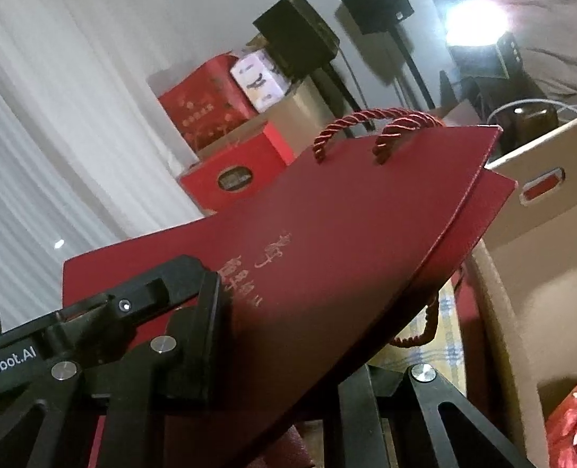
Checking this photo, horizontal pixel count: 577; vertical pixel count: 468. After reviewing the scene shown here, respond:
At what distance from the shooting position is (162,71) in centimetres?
102.3

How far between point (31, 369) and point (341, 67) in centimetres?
126.6

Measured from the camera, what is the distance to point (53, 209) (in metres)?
0.628

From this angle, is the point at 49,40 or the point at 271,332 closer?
the point at 271,332

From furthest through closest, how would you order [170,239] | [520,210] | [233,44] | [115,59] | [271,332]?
[233,44] > [115,59] > [520,210] > [170,239] > [271,332]

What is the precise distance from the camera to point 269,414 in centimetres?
7.3

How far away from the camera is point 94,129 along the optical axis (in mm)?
678

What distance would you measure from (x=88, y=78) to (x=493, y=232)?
95.5cm

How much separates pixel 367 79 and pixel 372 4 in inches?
13.93

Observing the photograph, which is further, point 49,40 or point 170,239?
point 49,40

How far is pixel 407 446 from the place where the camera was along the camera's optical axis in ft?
0.204

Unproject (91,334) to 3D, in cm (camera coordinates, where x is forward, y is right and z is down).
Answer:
(10.0, -7.0, 3.9)

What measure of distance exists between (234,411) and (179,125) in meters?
0.992

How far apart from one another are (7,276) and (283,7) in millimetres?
1013

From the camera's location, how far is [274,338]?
3.63 inches

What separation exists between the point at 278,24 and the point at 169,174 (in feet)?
1.759

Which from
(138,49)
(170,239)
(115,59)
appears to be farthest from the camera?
(138,49)

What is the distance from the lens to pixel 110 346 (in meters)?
0.112

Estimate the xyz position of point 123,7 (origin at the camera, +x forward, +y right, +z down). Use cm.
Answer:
(87.4, -59.5, -84.1)

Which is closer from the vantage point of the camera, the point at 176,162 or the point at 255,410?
the point at 255,410

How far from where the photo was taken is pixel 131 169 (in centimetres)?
75.5

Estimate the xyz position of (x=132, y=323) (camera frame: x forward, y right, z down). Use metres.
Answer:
(0.121, -0.063, 0.039)

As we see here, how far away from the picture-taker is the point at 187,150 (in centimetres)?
98.0
